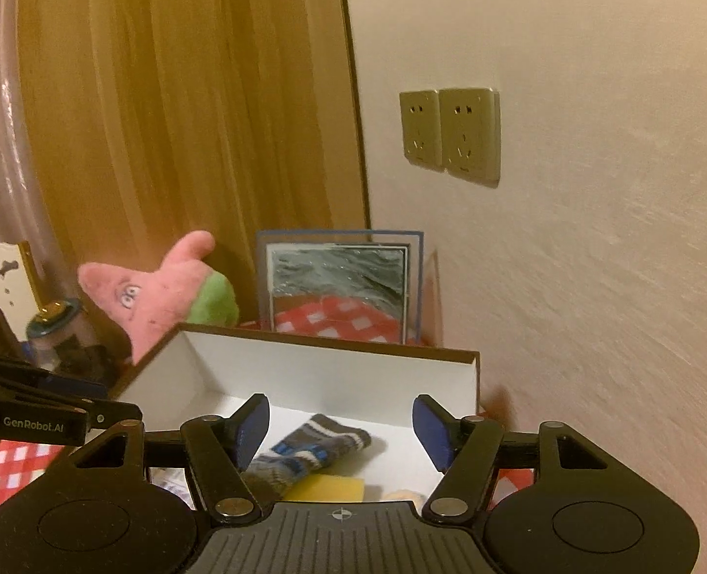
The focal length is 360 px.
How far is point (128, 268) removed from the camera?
48.7cm

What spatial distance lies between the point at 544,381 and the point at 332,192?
0.420 meters

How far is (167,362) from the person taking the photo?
38.3 centimetres

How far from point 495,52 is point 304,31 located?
32.5cm

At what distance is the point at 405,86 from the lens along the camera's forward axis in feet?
1.291

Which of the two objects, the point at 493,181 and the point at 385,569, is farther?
the point at 493,181

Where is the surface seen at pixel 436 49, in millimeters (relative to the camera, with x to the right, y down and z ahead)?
(87, -248, 314)

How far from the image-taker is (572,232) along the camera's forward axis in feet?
0.772

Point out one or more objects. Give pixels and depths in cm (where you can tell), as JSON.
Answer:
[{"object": "pink star plush", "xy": [166, 289], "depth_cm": 43.5}, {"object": "open white-lined box", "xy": [303, 362], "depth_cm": 36.9}, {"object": "glass jar", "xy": [63, 333]}, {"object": "yellow sponge", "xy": [332, 489], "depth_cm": 28.5}, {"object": "grey-and-blue knitted sock", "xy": [312, 450], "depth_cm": 30.4}]

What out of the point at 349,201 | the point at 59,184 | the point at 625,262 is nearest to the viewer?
the point at 625,262

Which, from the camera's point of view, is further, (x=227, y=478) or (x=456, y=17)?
(x=456, y=17)

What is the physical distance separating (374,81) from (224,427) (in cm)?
49.7

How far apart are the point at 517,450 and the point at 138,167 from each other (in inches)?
21.44

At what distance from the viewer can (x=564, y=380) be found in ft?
0.880

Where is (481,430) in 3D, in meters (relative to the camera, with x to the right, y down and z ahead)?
(0.034, 0.037, 0.085)

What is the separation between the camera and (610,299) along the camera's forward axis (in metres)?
0.211

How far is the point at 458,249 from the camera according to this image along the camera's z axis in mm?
393

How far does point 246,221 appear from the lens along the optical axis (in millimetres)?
537
